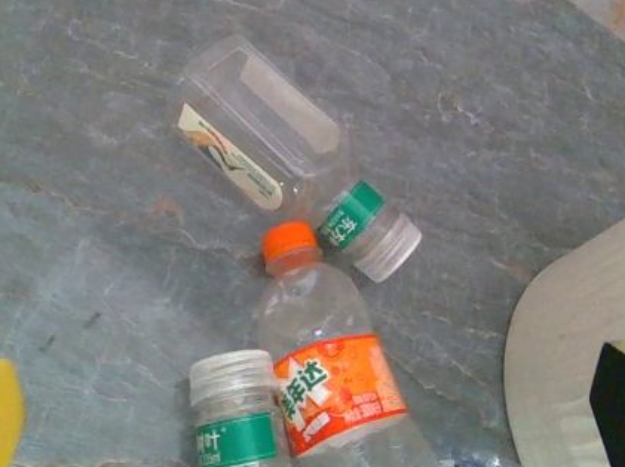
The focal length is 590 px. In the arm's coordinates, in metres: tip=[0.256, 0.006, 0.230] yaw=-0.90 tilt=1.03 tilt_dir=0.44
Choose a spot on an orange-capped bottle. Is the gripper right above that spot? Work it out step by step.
Orange-capped bottle: pixel (327, 371)
Where the gripper would land: (144, 457)
Error right in the image ≈ 0.072 m
Error up in the image ≈ 0.035 m
Image right, in the arm's axes = (cos(yaw), sin(yaw)) = (cos(-0.90), sin(-0.90)) = (0.622, -0.783)
Image up, in the arm's axes = (-sin(yaw), cos(yaw)) = (0.783, 0.622)
Move = error right × image right + error up × image up = 0.072 × (0.622, -0.783) + 0.035 × (0.783, 0.622) = (0.072, -0.035) m
New position = tip + move = (0.256, 0.006) + (0.072, -0.035) = (0.328, -0.029) m
Distance to move = √(0.072² + (-0.035)²) = 0.080 m
Lined up (within 0.02 m)? 0.080 ≥ 0.02, so no
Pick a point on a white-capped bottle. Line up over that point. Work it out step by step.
White-capped bottle: pixel (233, 432)
Where the gripper would land: (144, 457)
Error right in the image ≈ 0.032 m
Error up in the image ≈ 0.008 m
Image right, in the arm's axes = (cos(yaw), sin(yaw)) = (cos(-0.90), sin(-0.90)) = (0.622, -0.783)
Image up, in the arm's axes = (-sin(yaw), cos(yaw)) = (0.783, 0.622)
Move = error right × image right + error up × image up = 0.032 × (0.622, -0.783) + 0.008 × (0.783, 0.622) = (0.026, -0.020) m
New position = tip + move = (0.256, 0.006) + (0.026, -0.020) = (0.282, -0.014) m
Distance to move = √(0.026² + (-0.020)²) = 0.033 m
Lined up before moving (within 0.02 m)? 0.033 ≥ 0.02, so no
